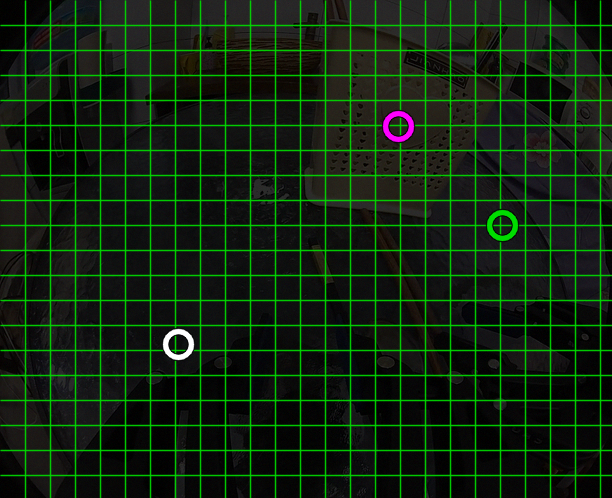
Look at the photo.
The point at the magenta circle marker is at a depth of 14.1 cm.
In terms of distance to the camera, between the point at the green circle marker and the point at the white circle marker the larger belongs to the point at the green circle marker.
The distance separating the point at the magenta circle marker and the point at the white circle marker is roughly 20.5 cm.
